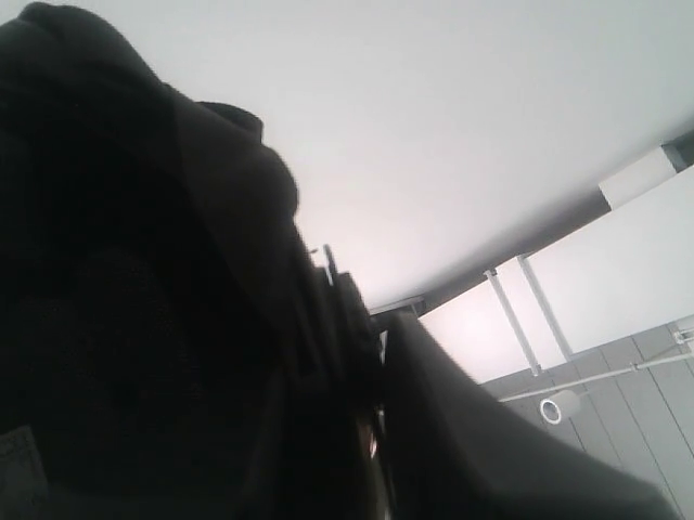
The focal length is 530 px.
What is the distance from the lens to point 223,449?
0.209 ft

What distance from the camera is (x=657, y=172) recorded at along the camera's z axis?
2688 mm

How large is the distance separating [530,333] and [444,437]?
3731 millimetres

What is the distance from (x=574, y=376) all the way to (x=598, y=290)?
1.975 m

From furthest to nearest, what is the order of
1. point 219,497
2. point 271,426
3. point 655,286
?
point 655,286
point 271,426
point 219,497

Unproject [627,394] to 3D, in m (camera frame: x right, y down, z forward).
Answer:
(2.338, 1.318, 4.475)

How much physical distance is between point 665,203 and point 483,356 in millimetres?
1723

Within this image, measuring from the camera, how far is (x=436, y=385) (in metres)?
0.083

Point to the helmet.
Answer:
(131, 326)

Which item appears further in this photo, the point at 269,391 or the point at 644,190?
the point at 644,190

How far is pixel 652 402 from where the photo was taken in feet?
13.960

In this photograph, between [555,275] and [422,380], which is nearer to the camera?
[422,380]

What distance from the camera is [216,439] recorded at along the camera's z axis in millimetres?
67

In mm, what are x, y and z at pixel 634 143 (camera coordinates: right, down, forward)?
(1288, -414, 2401)

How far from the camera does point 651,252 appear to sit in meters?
2.744

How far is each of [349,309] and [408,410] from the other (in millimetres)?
44

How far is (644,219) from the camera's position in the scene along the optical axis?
274.0 centimetres

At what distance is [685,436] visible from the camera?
13.167 feet
